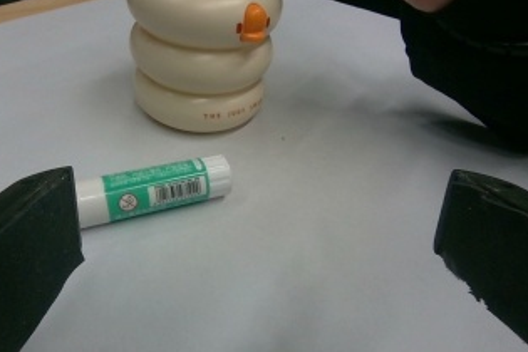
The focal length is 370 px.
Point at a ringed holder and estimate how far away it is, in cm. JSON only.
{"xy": [203, 46], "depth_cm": 22.1}
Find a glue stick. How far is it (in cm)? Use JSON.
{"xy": [153, 190], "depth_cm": 19.5}
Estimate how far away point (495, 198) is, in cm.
7.2
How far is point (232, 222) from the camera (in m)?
0.212
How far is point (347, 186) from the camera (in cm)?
24.5
